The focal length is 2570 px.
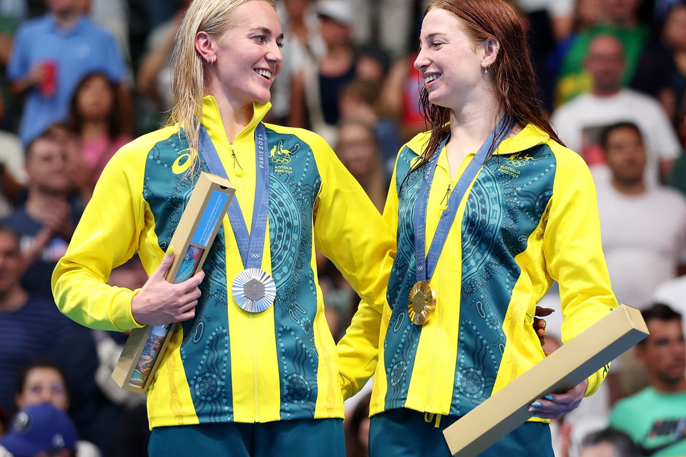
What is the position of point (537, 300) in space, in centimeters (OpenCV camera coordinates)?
(55, 20, 726)

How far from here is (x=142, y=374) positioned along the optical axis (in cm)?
696

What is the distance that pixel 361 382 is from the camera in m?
7.68

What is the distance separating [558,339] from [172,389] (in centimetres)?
607

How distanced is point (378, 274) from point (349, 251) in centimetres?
12

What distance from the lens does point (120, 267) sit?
560 inches

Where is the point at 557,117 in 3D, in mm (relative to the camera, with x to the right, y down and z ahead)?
(1474, -760, 17620)

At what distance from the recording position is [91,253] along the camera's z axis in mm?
7127

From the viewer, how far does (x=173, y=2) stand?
2033 cm

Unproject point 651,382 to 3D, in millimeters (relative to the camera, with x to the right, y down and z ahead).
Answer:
(1585, 790, 13174)

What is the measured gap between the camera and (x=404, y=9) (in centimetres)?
2158

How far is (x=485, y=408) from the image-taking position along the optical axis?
21.4 feet

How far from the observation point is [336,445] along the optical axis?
6994 millimetres

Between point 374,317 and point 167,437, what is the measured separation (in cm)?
114

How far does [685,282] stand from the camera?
48.0ft

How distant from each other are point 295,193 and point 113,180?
0.52 metres

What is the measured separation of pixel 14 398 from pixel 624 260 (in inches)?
160

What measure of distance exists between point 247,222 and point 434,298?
558mm
